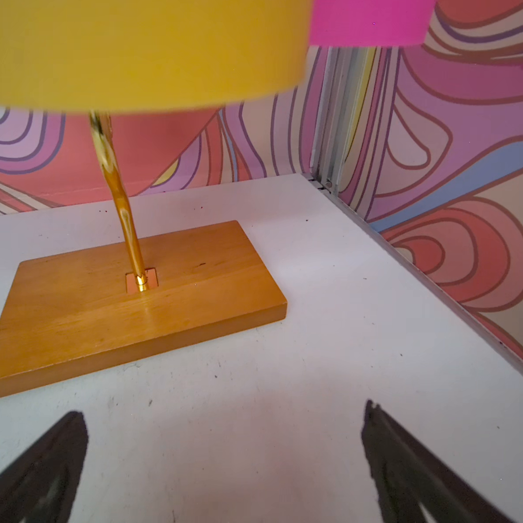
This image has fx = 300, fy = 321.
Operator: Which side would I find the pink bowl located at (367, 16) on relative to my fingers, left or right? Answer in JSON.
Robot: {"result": "right"}
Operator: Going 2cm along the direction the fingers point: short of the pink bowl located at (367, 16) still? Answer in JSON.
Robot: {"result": true}
